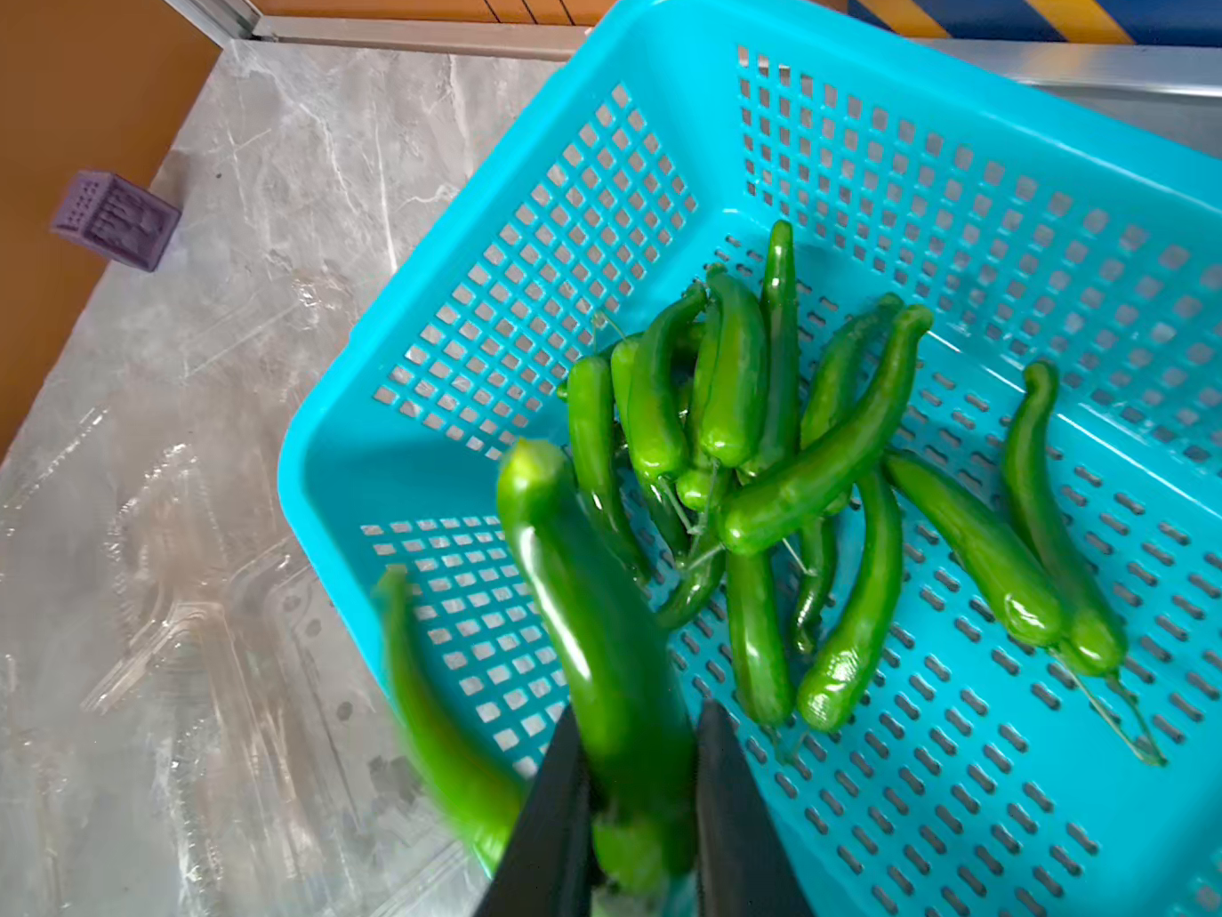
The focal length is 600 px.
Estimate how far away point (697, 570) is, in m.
0.25
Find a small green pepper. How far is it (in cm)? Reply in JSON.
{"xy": [1002, 567], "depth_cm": 20.1}
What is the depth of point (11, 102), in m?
0.50
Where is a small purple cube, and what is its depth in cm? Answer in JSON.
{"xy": [113, 215], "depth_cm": 48.6}
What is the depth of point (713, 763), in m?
0.08
